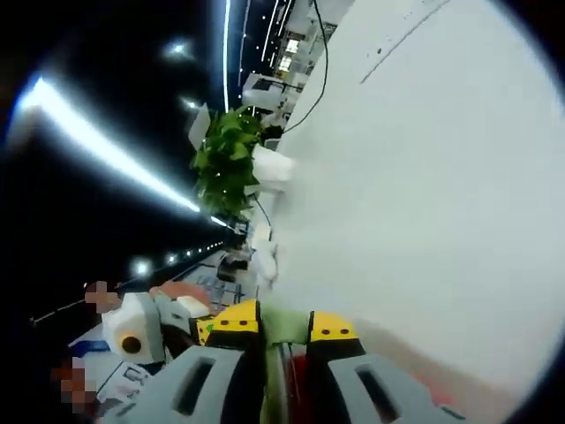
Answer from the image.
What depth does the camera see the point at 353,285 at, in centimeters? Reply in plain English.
In camera coordinates, the point at 353,285 has a depth of 14.5 cm.
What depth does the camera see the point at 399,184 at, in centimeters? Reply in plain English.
In camera coordinates, the point at 399,184 has a depth of 11.7 cm.
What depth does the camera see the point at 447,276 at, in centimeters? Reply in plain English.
In camera coordinates, the point at 447,276 has a depth of 6.5 cm.
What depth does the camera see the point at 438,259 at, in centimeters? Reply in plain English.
In camera coordinates, the point at 438,259 has a depth of 7.4 cm.
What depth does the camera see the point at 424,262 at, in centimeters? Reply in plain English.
In camera coordinates, the point at 424,262 has a depth of 8.3 cm.
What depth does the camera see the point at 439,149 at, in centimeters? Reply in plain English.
In camera coordinates, the point at 439,149 has a depth of 8.2 cm.
